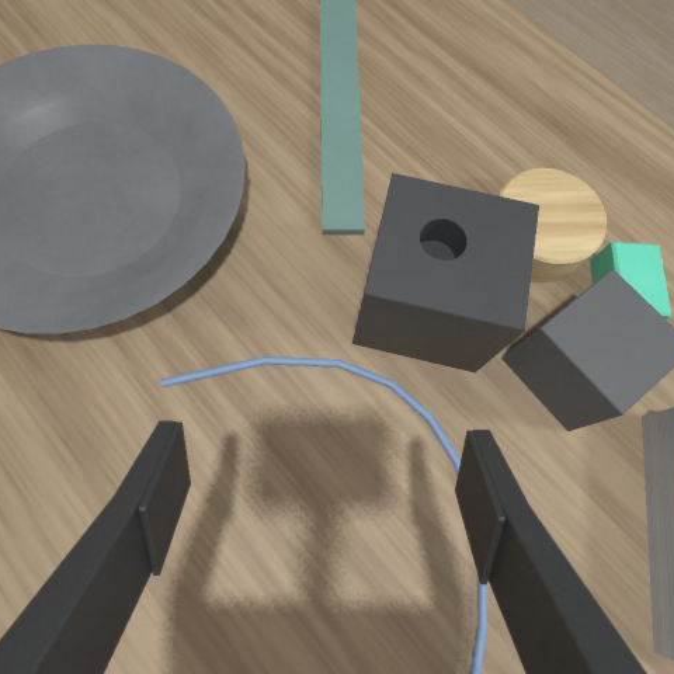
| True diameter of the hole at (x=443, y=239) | 0.021 m |
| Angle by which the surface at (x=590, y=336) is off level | 0° |
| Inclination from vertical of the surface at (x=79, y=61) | 59° |
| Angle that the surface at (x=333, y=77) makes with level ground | 0° |
